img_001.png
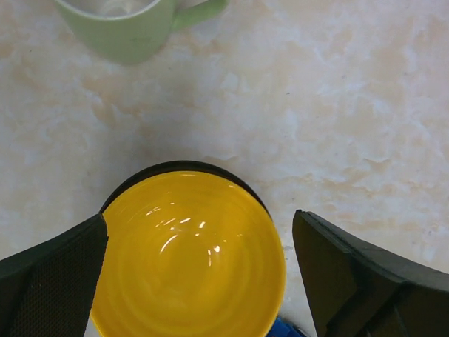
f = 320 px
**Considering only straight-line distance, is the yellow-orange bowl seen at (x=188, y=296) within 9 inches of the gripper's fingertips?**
yes

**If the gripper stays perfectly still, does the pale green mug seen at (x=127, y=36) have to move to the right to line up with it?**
yes

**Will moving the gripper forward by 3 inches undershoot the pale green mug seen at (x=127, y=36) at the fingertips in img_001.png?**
yes

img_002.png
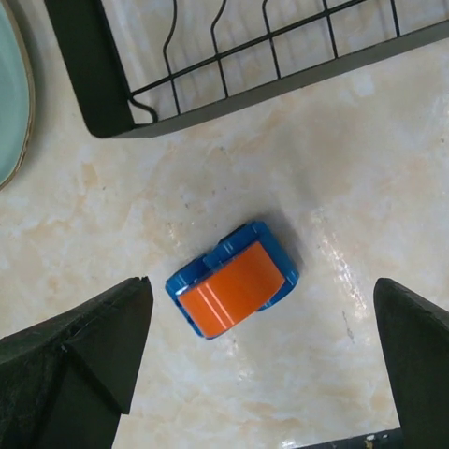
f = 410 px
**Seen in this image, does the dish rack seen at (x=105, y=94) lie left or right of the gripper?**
left

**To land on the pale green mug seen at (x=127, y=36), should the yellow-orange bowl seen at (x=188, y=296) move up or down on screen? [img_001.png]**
up

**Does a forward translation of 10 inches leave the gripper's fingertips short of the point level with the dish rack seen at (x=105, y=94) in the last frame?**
no

